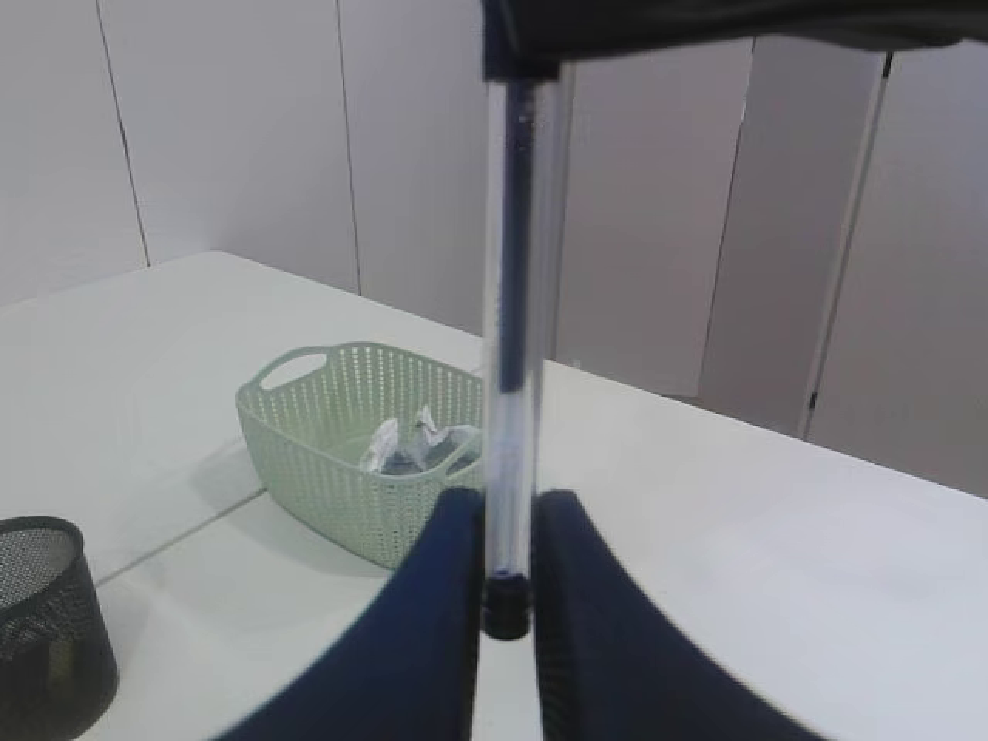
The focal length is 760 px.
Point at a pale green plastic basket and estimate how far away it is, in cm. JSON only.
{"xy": [311, 425], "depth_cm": 67.6}
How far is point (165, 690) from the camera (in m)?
0.460
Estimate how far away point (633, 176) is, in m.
1.890
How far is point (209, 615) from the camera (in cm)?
51.6
